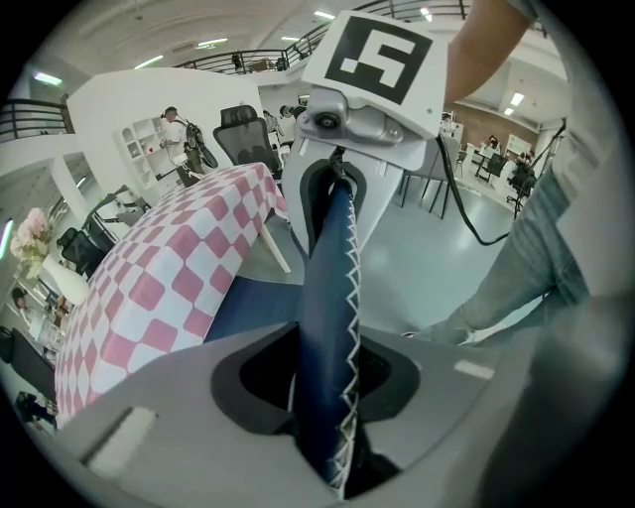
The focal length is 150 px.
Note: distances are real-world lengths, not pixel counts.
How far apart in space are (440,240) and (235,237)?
155.1cm

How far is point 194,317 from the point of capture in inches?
12.32

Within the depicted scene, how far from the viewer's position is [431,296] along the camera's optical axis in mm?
824

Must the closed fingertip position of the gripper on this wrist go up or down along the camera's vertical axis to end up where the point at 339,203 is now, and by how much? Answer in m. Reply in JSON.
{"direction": "up", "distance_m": 0.094}

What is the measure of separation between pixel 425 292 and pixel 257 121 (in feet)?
6.542

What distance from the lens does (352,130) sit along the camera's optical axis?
0.276ft

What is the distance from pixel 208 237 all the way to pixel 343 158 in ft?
1.310

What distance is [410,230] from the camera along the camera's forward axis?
1.234 metres

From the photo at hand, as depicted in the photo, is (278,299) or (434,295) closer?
(278,299)

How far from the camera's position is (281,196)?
696 millimetres

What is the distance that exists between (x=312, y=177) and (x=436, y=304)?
1119 mm

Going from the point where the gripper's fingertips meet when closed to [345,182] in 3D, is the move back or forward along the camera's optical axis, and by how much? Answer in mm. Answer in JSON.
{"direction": "forward", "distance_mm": 25}

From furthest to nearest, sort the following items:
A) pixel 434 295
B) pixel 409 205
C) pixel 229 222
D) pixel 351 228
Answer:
pixel 409 205 > pixel 434 295 > pixel 229 222 > pixel 351 228

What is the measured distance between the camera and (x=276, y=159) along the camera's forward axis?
1.393 meters

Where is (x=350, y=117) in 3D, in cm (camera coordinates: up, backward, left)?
(9.1, -8.0, -2.6)

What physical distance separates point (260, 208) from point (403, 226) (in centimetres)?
126.7

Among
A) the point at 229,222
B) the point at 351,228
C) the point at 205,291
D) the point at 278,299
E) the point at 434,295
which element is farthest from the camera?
the point at 434,295

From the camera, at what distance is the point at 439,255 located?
101.6cm

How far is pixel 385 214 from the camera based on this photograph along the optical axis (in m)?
1.415

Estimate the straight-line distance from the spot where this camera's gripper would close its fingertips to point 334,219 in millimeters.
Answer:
80

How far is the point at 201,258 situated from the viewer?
34.0 cm

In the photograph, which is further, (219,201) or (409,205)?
(409,205)

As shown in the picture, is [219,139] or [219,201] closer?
[219,201]

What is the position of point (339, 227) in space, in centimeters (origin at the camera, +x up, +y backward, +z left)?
(1.8, -11.3, -2.1)

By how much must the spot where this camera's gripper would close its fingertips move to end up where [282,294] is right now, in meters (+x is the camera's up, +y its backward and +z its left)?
(-0.096, -0.385, 0.113)

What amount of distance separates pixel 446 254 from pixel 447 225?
0.447 meters

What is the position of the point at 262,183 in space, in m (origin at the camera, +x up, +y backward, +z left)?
(0.289, -0.588, 0.215)
